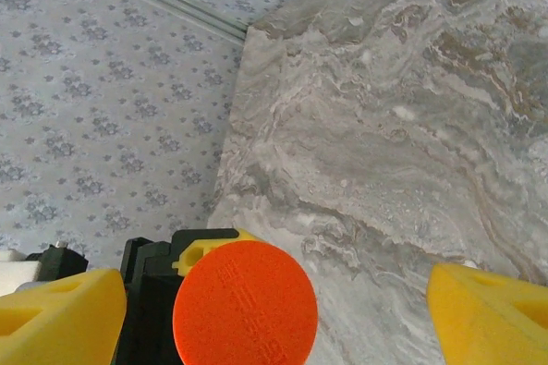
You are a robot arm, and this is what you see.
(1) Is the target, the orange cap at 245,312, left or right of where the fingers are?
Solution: Left
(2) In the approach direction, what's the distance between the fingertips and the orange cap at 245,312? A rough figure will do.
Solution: ~2 cm
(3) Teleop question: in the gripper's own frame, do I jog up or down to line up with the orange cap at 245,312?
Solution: Down
